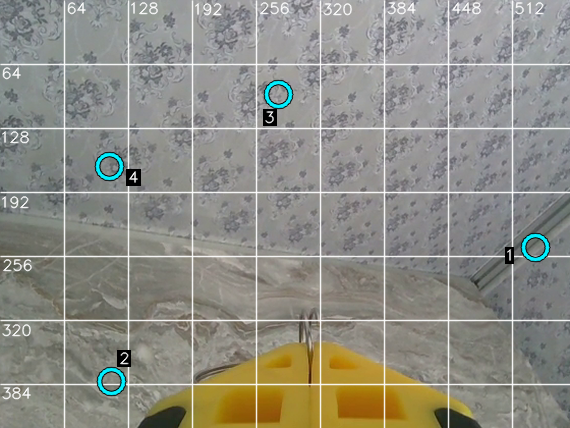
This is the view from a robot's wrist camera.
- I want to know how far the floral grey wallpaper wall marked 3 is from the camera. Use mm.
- 481 mm
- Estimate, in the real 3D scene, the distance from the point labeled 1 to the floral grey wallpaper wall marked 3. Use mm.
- 717 mm
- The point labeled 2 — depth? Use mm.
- 395 mm
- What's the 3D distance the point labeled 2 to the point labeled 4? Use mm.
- 244 mm
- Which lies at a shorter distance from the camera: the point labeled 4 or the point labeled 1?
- the point labeled 4
